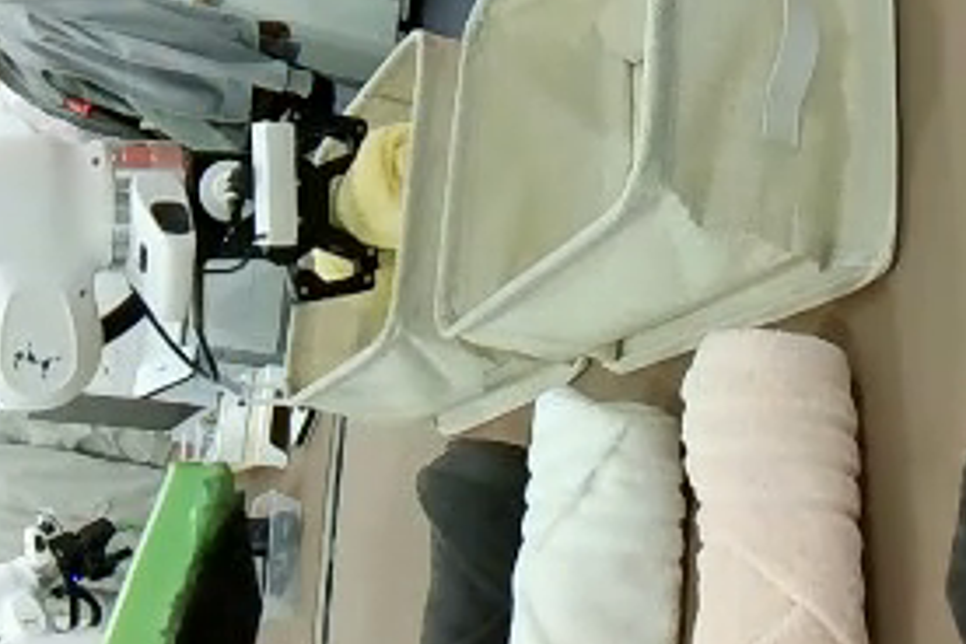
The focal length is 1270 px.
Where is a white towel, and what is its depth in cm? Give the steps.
Pixel: (603, 526)
Edges: (517, 593), (678, 603)
Size in pixels = sqrt((678 - 517)^2 + (603 - 593)^2) = 161 px
Real size: about 8.3 cm
Depth = focal length * real size / size in pixels = 1270 * 8.3 / 161 = 65.5 cm
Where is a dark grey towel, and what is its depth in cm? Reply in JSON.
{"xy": [470, 484], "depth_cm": 77.8}
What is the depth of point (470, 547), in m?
0.764
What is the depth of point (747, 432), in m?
0.523
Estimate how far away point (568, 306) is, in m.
0.620
